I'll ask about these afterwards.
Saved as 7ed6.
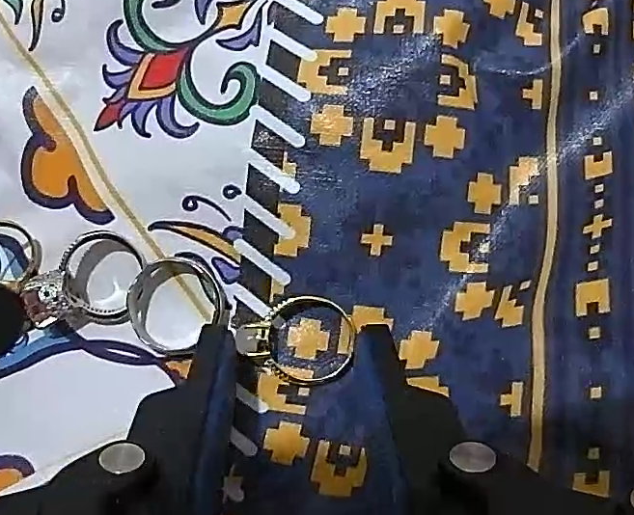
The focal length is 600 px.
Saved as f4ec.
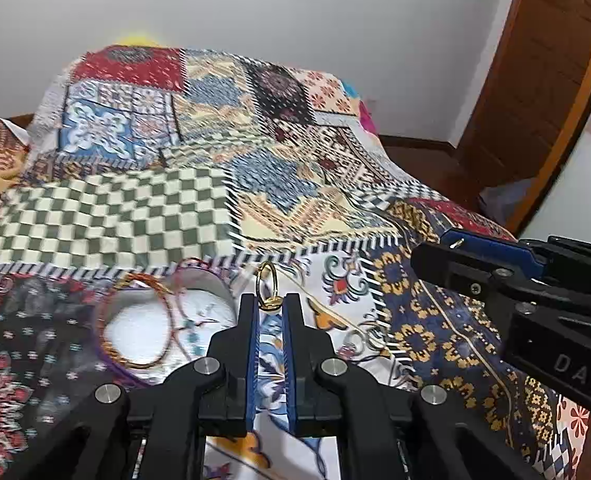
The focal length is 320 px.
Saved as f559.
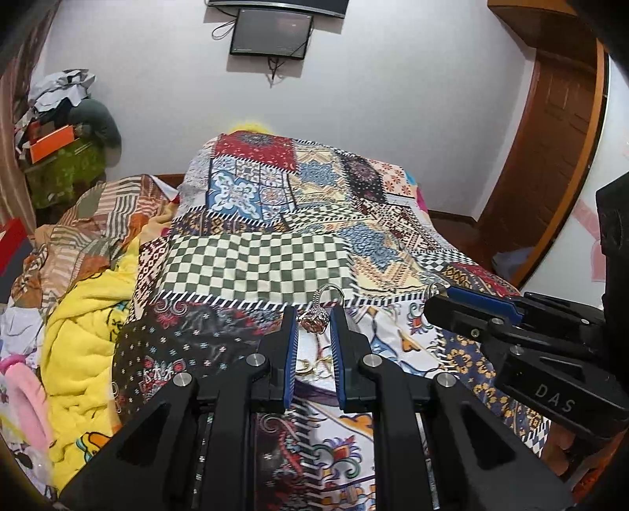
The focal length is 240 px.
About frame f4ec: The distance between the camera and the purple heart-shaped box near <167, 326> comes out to 19.8 centimeters.
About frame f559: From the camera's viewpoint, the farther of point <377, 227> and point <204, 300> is point <377, 227>.
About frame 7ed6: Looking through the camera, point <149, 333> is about 12.9 centimeters away.
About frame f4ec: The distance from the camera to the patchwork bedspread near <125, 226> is 25.2 centimeters.
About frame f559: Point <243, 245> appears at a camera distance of 32.3 centimeters.
